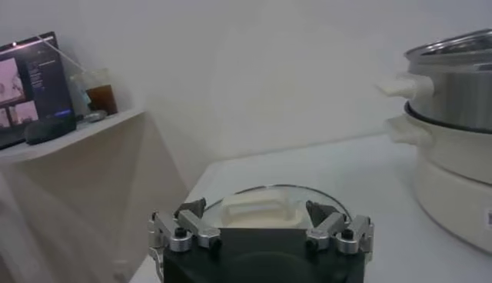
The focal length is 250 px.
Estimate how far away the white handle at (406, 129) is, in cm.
33.3
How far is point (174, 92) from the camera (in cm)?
72.3
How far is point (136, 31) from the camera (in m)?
0.69
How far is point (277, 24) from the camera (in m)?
0.62
